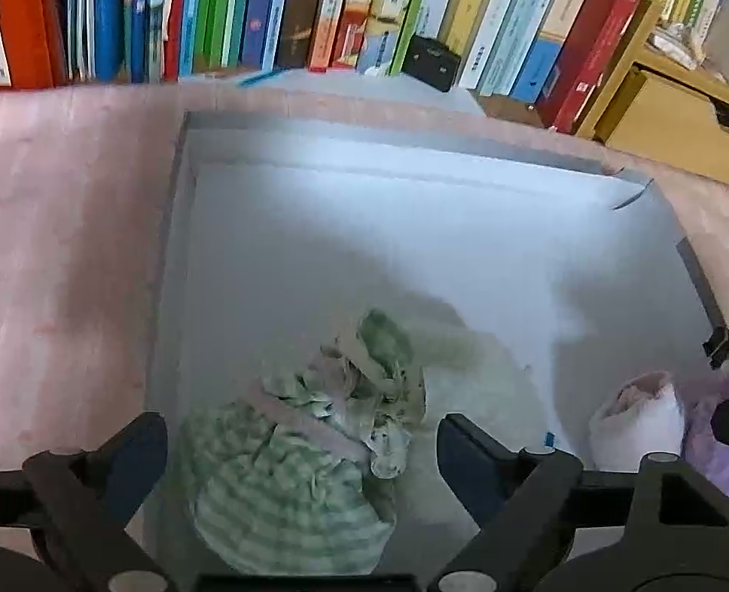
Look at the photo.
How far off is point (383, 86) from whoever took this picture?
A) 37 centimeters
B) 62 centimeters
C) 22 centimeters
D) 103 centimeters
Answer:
A
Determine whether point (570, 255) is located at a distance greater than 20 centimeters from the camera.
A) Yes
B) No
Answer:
A
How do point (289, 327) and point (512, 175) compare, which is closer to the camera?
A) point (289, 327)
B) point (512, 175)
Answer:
A
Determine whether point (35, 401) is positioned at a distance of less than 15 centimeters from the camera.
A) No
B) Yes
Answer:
A
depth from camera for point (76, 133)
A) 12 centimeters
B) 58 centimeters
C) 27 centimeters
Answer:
C
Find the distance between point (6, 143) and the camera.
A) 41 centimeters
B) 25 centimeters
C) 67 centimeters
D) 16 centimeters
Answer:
B
